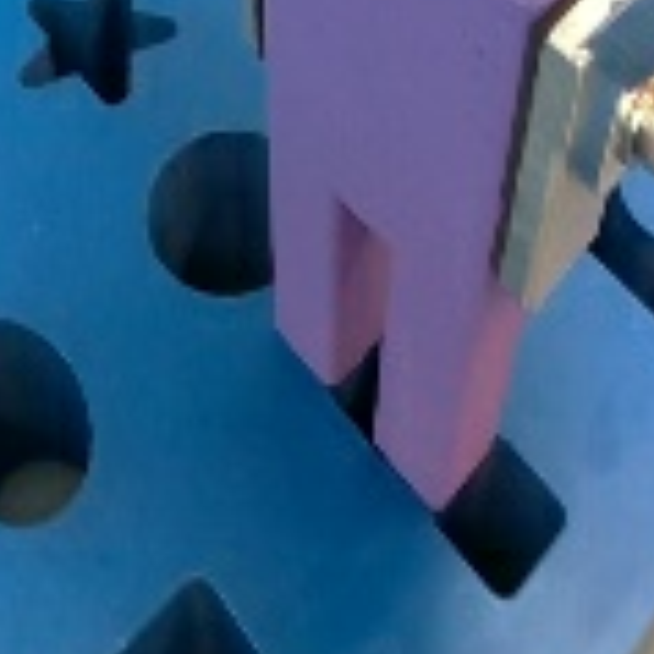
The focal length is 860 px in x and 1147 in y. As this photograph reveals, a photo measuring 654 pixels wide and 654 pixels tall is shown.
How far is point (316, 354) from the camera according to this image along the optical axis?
191 millimetres

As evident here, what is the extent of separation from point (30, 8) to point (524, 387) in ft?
0.546

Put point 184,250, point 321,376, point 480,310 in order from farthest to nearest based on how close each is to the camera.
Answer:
point 184,250
point 321,376
point 480,310

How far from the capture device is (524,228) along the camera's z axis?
0.126 metres

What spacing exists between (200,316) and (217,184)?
47mm

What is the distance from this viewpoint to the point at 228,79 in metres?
0.241

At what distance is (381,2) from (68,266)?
0.368 feet

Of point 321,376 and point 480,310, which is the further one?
point 321,376

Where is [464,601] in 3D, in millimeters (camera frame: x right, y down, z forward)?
(28, 42, 175)

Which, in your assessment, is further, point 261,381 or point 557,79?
point 261,381

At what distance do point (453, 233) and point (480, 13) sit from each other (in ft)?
0.102

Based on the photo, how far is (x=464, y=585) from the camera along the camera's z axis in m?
0.177

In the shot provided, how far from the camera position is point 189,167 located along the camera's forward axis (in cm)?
23.4

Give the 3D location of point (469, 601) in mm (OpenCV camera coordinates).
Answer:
(29, 42, 175)

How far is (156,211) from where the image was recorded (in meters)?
0.226

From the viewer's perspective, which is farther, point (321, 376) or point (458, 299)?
point (321, 376)

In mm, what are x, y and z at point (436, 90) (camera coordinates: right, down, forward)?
(16, -26, 126)

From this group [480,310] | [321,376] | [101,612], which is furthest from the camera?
[321,376]

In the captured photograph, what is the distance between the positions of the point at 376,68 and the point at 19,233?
116 mm

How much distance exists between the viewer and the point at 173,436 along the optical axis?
19.0 centimetres

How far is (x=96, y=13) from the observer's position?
26.2 cm

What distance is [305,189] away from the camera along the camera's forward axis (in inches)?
6.50

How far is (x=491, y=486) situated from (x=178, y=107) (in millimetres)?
113
